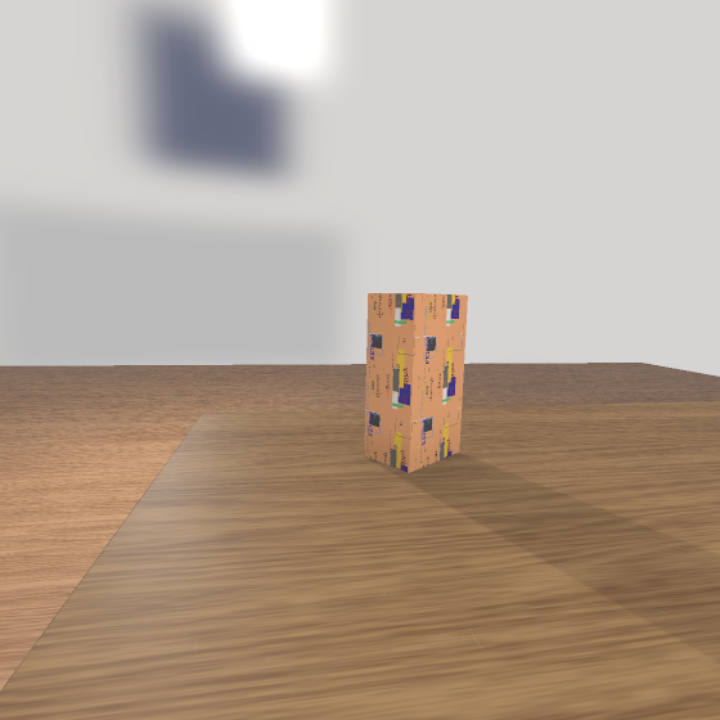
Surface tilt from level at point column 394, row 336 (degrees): 90
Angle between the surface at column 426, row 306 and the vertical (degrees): 0
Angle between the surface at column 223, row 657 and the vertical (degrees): 90
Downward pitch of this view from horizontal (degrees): 8
